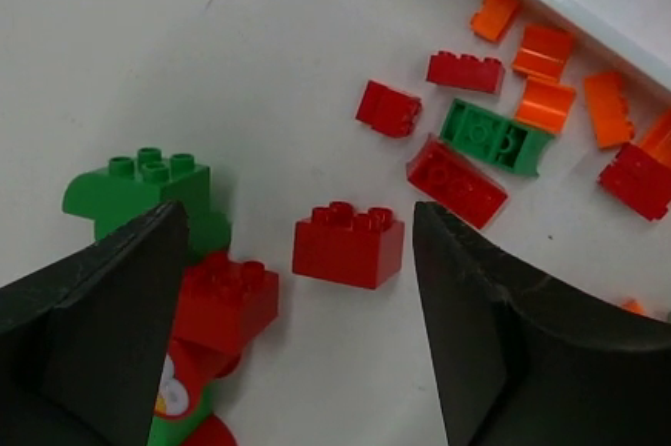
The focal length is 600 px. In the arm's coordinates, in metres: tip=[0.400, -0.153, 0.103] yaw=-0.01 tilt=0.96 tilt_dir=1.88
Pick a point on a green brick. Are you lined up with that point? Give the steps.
Green brick: at (117, 193)
Where the gripper would land if lowered vertically: (399, 191)
Offset right in the picture ~ -0.089 m
Offset up in the picture ~ 0.001 m
Picture right, in the arm's axes = (cos(yaw), sin(yaw)) = (cos(-0.01), sin(-0.01)) = (1.000, -0.010)
Picture up, in the arm's axes = (-sin(yaw), cos(yaw)) = (0.010, 1.000)
Move = offset right * picture right + offset up * picture up = -0.089 * (1.000, -0.010) + 0.001 * (0.010, 1.000) = (-0.089, 0.002) m
Target = tip + move = (0.400, -0.153) + (-0.089, 0.002) = (0.311, -0.151) m
Length of the move = sqrt((-0.089)**2 + 0.002**2) = 0.089 m
Lined up (within 0.02 m)? 0.089 >= 0.02, so no
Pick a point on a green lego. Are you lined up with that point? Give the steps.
Green lego: at (473, 131)
Where the gripper would land if lowered vertically: (399, 191)
Offset right in the picture ~ 0.032 m
Offset up in the picture ~ 0.021 m
Picture right, in the arm's axes = (cos(yaw), sin(yaw)) = (cos(-0.01), sin(-0.01)) = (1.000, -0.010)
Picture up, in the arm's axes = (-sin(yaw), cos(yaw)) = (0.010, 1.000)
Move = offset right * picture right + offset up * picture up = 0.032 * (1.000, -0.010) + 0.021 * (0.010, 1.000) = (0.032, 0.021) m
Target = tip + move = (0.400, -0.153) + (0.032, 0.021) = (0.432, -0.132) m
Length of the move = sqrt(0.032**2 + 0.021**2) = 0.038 m
Lined up (within 0.02 m)? 0.038 >= 0.02, so no
